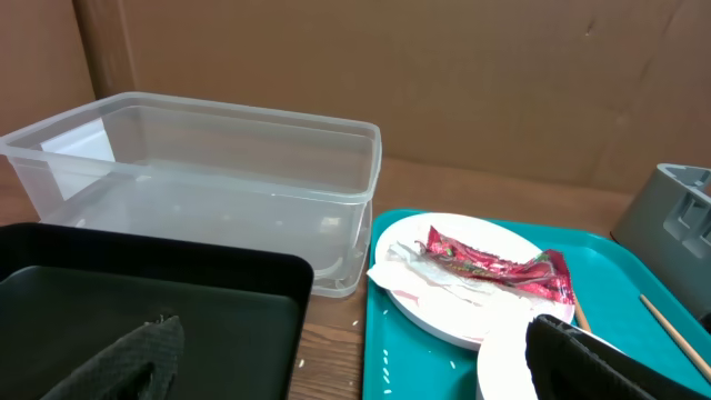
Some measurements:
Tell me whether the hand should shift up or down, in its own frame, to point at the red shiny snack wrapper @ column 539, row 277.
down
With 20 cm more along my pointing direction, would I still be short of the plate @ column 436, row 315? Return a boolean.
false
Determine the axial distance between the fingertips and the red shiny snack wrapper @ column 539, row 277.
about 17.6 cm
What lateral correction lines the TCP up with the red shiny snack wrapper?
right: 15.6 cm
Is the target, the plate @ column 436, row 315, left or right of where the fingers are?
right
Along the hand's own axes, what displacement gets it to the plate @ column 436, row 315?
right: 6.5 cm, down: 13.9 cm and forward: 15.1 cm
